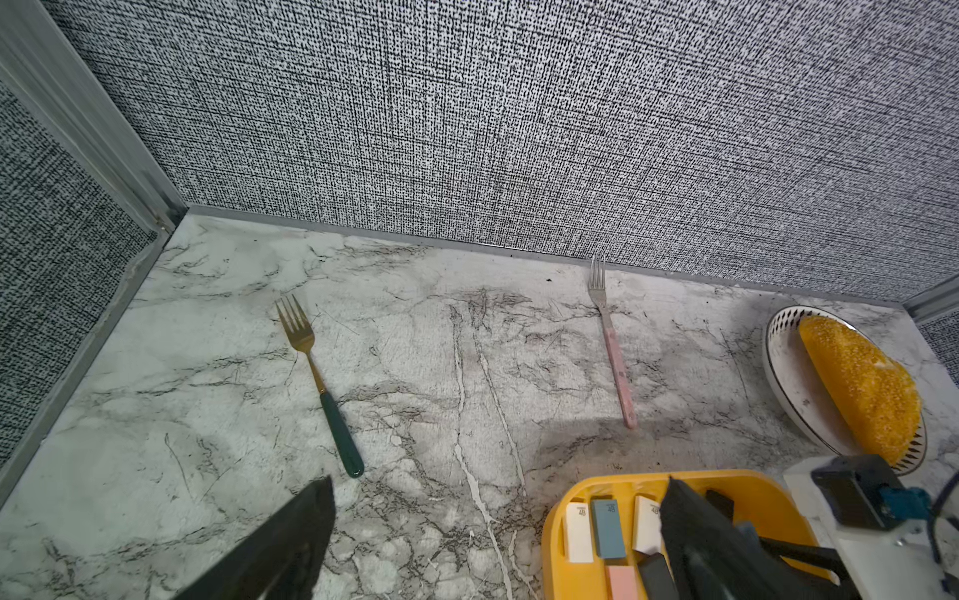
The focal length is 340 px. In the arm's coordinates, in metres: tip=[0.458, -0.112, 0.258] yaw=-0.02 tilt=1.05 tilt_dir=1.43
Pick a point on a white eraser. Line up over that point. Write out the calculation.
White eraser: pixel (647, 538)
Going straight down, the gripper lands at: (435, 520)
Error right in the image: about 0.035 m
Error up in the image: about -0.009 m
Image right, in the arm's axes = (cos(yaw), sin(yaw)) = (cos(-0.02), sin(-0.02)) = (1.000, -0.020)
Image up, in the arm's axes = (-sin(yaw), cos(yaw)) = (0.020, 1.000)
Move = error right * image right + error up * image up = 0.035 * (1.000, -0.020) + (-0.009) * (0.020, 1.000) = (0.035, -0.010) m
Goal = tip + move = (0.458, -0.112) + (0.035, -0.010) = (0.493, -0.122) m
Length of the move = sqrt(0.035^2 + (-0.010)^2) = 0.036 m
Already lined up (within 0.02 m)? 0.036 >= 0.02, so no
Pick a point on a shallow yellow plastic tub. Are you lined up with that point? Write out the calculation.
Shallow yellow plastic tub: pixel (764, 503)
Going straight down, the gripper lands at: (435, 520)
Error right in the image: about 0.299 m
Error up in the image: about 0.012 m
Image right, in the arm's axes = (cos(yaw), sin(yaw)) = (cos(-0.02), sin(-0.02)) = (1.000, -0.020)
Image up, in the arm's axes = (-sin(yaw), cos(yaw)) = (0.020, 1.000)
Move = error right * image right + error up * image up = 0.299 * (1.000, -0.020) + 0.012 * (0.020, 1.000) = (0.299, 0.006) m
Goal = tip + move = (0.458, -0.112) + (0.299, 0.006) = (0.757, -0.106) m
Length of the move = sqrt(0.299^2 + 0.006^2) = 0.299 m
Lined up (within 0.02 m)? 0.299 >= 0.02, so no
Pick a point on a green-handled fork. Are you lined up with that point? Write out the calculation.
Green-handled fork: pixel (294, 319)
Going straight down, the gripper lands at: (435, 520)
Error right in the image: about -0.164 m
Error up in the image: about 0.173 m
Image right, in the arm's axes = (cos(yaw), sin(yaw)) = (cos(-0.02), sin(-0.02)) = (1.000, -0.020)
Image up, in the arm's axes = (-sin(yaw), cos(yaw)) = (0.020, 1.000)
Move = error right * image right + error up * image up = -0.164 * (1.000, -0.020) + 0.173 * (0.020, 1.000) = (-0.161, 0.176) m
Goal = tip + move = (0.458, -0.112) + (-0.161, 0.176) = (0.297, 0.064) m
Length of the move = sqrt((-0.161)^2 + 0.176^2) = 0.239 m
Lined up (within 0.02 m)? 0.239 >= 0.02, so no
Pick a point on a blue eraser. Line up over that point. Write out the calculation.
Blue eraser: pixel (607, 530)
Going straight down, the gripper lands at: (435, 520)
Error right in the image: about 0.153 m
Error up in the image: about -0.007 m
Image right, in the arm's axes = (cos(yaw), sin(yaw)) = (cos(-0.02), sin(-0.02)) = (1.000, -0.020)
Image up, in the arm's axes = (-sin(yaw), cos(yaw)) = (0.020, 1.000)
Move = error right * image right + error up * image up = 0.153 * (1.000, -0.020) + (-0.007) * (0.020, 1.000) = (0.153, -0.010) m
Goal = tip + move = (0.458, -0.112) + (0.153, -0.010) = (0.611, -0.122) m
Length of the move = sqrt(0.153^2 + (-0.010)^2) = 0.153 m
Already lined up (within 0.02 m)? 0.153 >= 0.02, so no
